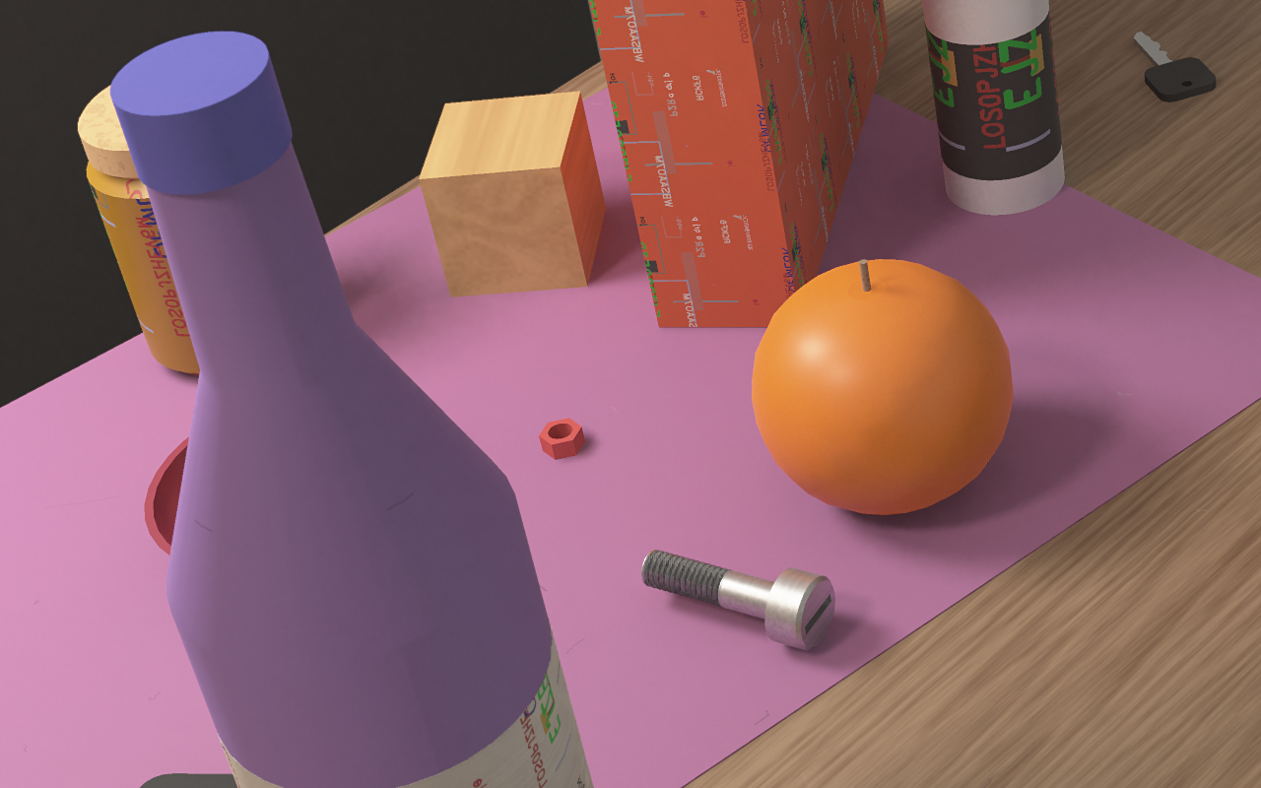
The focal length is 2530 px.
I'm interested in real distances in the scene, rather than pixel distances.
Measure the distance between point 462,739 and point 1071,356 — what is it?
1.245 feet

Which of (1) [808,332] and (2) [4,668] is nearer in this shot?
(1) [808,332]

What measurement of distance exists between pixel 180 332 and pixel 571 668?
229 millimetres

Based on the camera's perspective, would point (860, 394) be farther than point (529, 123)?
No

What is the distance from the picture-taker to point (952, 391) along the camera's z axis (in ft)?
2.471

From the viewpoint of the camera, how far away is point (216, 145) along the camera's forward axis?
46.0cm

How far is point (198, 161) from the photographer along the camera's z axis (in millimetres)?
461

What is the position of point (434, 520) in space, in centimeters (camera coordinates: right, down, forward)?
(-3.9, 2.5, 50.7)

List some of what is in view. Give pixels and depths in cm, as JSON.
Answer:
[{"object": "bolt", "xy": [778, 603], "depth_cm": 74.4}, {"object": "key", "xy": [1173, 73], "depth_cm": 97.2}]

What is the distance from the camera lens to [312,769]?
1.715 ft

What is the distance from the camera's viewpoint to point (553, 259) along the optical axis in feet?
3.039

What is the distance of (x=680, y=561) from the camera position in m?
0.772

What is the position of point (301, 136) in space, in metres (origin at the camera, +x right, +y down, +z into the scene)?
(-0.185, -0.145, 1.424)

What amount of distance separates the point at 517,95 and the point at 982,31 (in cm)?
68.0

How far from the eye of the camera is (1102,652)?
0.733m

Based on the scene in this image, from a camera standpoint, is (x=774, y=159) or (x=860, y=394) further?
(x=774, y=159)

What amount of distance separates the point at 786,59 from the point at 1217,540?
0.225 meters

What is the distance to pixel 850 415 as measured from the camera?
75.3 cm
